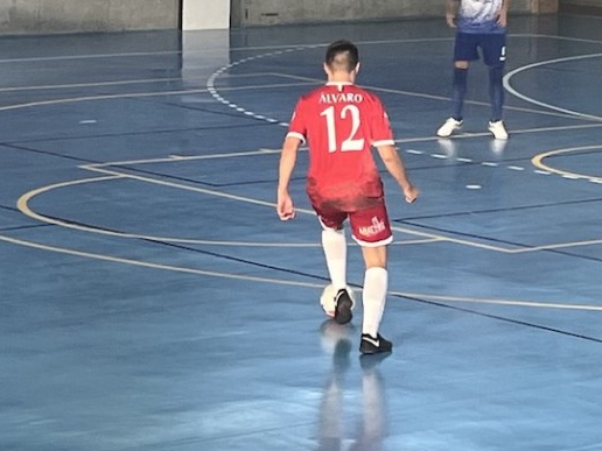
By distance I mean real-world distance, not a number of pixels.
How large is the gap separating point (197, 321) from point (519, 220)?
4.52 meters

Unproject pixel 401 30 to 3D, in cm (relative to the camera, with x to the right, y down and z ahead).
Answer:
(167, -323, 3389)

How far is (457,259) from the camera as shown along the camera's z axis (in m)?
15.2

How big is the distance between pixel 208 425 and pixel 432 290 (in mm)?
3745

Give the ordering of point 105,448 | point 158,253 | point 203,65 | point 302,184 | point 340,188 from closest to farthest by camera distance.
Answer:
point 105,448, point 340,188, point 158,253, point 302,184, point 203,65

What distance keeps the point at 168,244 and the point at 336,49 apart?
12.1 ft

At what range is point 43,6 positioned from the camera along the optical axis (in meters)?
31.8

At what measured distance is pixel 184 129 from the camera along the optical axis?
21787 millimetres

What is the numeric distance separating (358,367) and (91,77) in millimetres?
14896

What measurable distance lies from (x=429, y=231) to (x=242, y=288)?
8.73 ft

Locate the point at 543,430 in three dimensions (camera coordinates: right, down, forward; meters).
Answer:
(1.25, 1.06, 10.67)

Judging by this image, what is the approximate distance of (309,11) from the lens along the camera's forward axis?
35063mm

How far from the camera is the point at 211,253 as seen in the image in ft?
49.9

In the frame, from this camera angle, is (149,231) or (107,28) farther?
(107,28)

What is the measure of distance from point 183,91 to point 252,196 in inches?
299

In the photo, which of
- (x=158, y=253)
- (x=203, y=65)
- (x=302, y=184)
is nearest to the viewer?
(x=158, y=253)

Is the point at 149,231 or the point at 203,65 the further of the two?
the point at 203,65

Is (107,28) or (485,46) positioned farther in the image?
(107,28)

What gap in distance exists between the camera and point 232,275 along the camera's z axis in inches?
569

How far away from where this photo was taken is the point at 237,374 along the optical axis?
11737 mm

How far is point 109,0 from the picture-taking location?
32516 mm

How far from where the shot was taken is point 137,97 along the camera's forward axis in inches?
959

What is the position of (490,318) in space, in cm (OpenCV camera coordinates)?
(122, 60, 1327)
